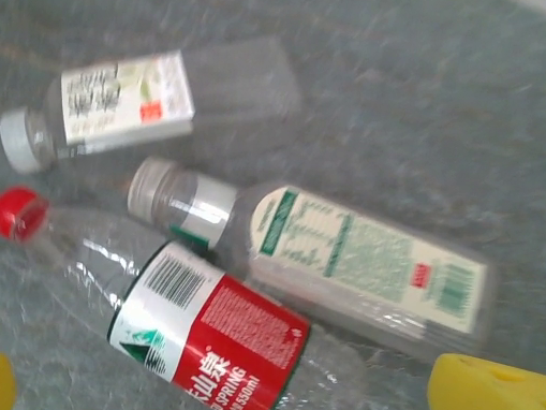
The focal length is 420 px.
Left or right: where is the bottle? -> right
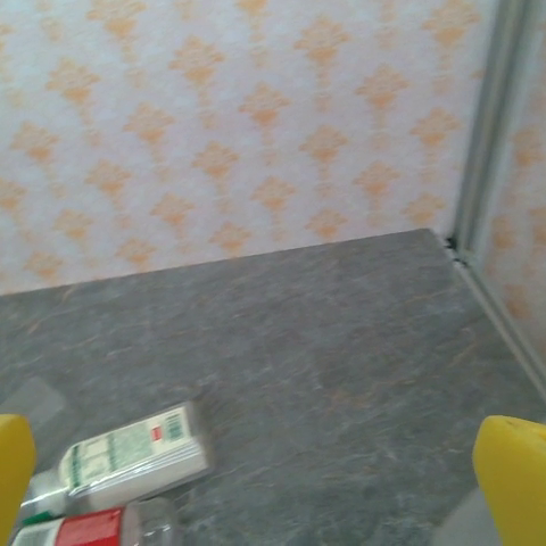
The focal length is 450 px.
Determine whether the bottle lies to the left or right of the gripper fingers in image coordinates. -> left
